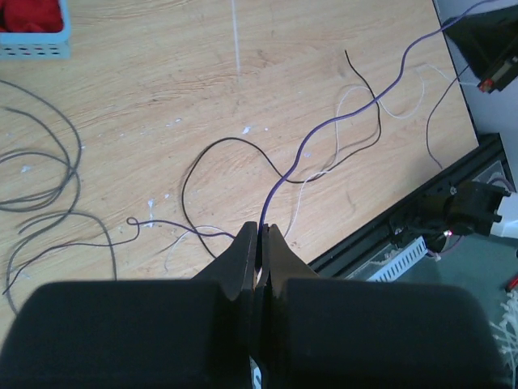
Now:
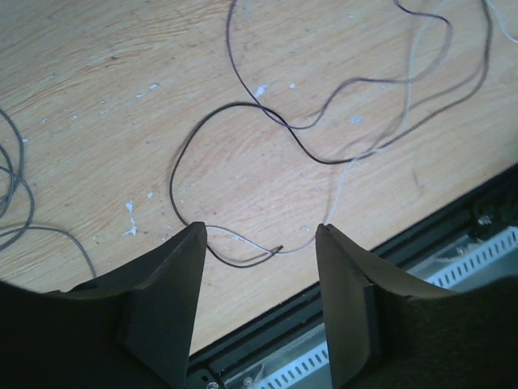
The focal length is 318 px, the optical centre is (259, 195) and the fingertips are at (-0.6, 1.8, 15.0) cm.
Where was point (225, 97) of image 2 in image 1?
[224, 132]
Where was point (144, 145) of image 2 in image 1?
[167, 158]
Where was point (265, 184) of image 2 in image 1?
[248, 194]
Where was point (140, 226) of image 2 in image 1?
[156, 220]
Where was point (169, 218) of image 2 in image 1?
[179, 215]
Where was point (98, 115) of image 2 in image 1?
[138, 135]
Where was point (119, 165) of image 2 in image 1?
[147, 171]
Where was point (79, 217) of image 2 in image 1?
[111, 209]
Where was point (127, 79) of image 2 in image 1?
[161, 114]
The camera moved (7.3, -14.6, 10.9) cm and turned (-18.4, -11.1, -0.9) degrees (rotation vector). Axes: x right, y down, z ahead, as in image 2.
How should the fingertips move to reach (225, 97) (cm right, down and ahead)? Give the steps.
In image 1: (224, 132)
Lens distortion: small
With the camera's turn undone = (224, 132) rotated by (18.4, 11.1, 0.9) degrees = (288, 14)
Disparity in y = 14 − 97 = -83 px
Pixels from centre = 14 − 195 = -181 px
Depth = (focal length × move down − pixels from centre × move ahead) / disparity = (318 × (-14.6) − (-181) × 10.9) / (-83) = (-4642.8 − (-1972.9)) / (-83) = -2669.9 / (-83) = 32.2 cm
Right of the camera = (x − centre x) × depth / focal length = (225 − 259) × 32.2 / 318 = -3.4 cm
Down from the camera = (y − centre y) × depth / focal length = (97 − 195) × 32.2 / 318 = -9.9 cm
Offset = (right, down, depth) − fingertips = (-3.4, -9.9, 32.2) − (-0.6, 1.8, 15.0) = (-2.8, -11.7, 17.2) cm
Would closing now pinch that exact spot? no
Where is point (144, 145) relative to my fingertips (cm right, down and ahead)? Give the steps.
In image 1: (167, 158)
Lens distortion: small
With the camera's turn undone = (167, 158) rotated by (18.4, 11.1, 0.9) degrees = (227, 49)
Disparity in y = 49 − 145 = -96 px
Pixels from centre = 49 − 195 = -146 px
Depth = (focal length × move down − pixels from centre × move ahead) / disparity = (318 × (-14.6) − (-146) × 10.9) / (-96) = (-4642.8 − (-1591.4)) / (-96) = -3051.4 / (-96) = 31.8 cm
Right of the camera = (x − centre x) × depth / focal length = (144 − 259) × 31.8 / 318 = -11.5 cm
Down from the camera = (y − centre y) × depth / focal length = (145 − 195) × 31.8 / 318 = -5.0 cm
Offset = (right, down, depth) − fingertips = (-11.5, -5.0, 31.8) − (-0.6, 1.8, 15.0) = (-10.9, -6.8, 16.8) cm
Would closing now pinch that exact spot? no
